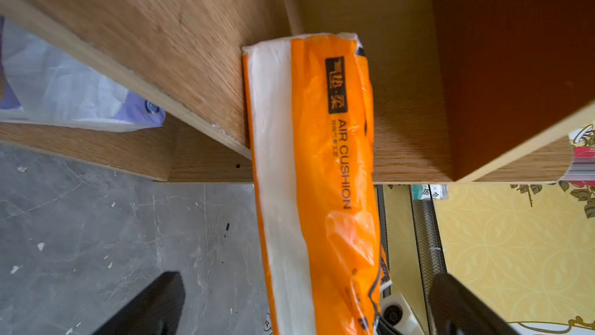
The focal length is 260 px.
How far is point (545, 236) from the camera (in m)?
0.657
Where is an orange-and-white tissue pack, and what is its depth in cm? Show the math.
Pixel: (309, 95)
Opposite edges: (256, 205), (375, 194)
Apparent span = sqrt((375 - 256)**2 + (205 - 194)**2) = 120 px
True span ~ 6.0 cm
Depth = focal length * true span / apparent span = 260 * 6.0 / 120 = 13.0 cm
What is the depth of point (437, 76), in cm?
25.5
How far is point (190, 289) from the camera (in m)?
0.357
